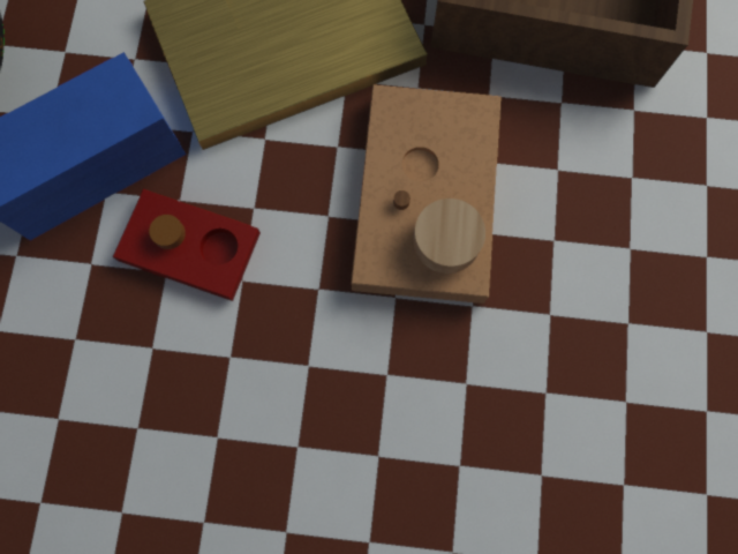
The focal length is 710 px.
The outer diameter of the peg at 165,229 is 1.7 centimetres.
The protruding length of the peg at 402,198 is 0.7 centimetres.
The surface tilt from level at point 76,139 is 0°.
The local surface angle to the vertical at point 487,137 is 90°.
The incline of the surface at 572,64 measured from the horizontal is 90°.
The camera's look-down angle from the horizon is 76°.
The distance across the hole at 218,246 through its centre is 2.1 centimetres.
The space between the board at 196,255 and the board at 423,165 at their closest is 5.4 centimetres.
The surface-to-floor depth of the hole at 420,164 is 0.4 centimetres.
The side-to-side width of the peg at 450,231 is 3.6 centimetres.
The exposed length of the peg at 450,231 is 1.6 centimetres.
